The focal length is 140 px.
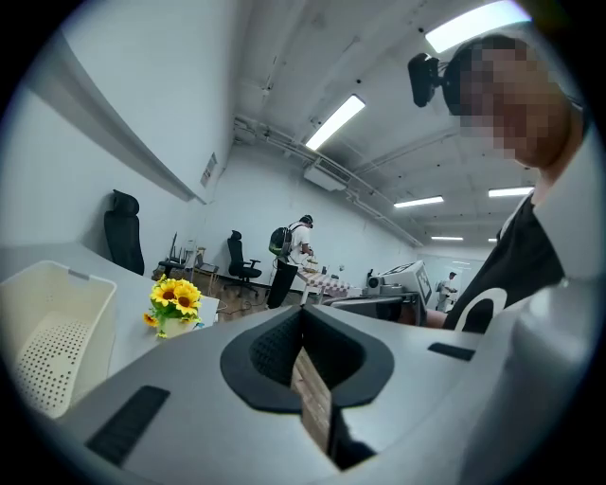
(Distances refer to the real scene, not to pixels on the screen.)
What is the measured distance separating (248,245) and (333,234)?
2168mm

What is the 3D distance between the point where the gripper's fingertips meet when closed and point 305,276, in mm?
2037

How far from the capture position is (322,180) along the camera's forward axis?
3.138m

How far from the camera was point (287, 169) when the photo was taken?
3.168m

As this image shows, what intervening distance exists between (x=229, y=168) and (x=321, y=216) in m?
2.418

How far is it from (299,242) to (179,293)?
1.831 meters

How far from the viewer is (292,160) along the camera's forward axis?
319.1 centimetres

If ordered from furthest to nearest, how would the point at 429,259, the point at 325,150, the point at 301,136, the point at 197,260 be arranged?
the point at 429,259
the point at 325,150
the point at 301,136
the point at 197,260

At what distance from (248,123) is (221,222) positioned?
1969mm

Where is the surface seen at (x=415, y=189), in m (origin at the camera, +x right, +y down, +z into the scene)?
(3.137, -1.341, 3.226)

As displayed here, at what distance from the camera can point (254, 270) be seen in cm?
256.5

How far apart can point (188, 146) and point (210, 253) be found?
6.766 ft

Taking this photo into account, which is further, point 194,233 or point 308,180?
point 308,180

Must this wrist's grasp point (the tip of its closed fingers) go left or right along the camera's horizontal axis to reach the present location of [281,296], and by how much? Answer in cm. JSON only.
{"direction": "left", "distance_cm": 31.2}

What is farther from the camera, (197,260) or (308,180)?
(308,180)

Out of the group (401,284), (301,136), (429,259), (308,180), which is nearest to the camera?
(401,284)

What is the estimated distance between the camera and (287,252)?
6.880 feet

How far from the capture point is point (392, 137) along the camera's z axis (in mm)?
1948

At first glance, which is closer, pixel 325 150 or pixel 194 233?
pixel 194 233

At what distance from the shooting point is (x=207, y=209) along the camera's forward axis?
8.359 ft

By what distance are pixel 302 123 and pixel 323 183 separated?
1.440m

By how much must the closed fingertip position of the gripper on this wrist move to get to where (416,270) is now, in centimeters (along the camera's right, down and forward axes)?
(15.6, -0.7, 6.0)

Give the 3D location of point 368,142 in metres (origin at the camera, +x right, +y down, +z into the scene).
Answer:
(1.266, -1.810, 2.251)

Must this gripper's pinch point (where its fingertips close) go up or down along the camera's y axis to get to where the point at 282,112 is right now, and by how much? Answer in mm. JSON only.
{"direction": "up", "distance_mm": 2184}

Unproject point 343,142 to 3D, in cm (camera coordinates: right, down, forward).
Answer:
(80.7, -186.4, 241.3)

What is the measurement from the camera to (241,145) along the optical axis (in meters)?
2.712

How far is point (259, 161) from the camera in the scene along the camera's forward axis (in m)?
2.907
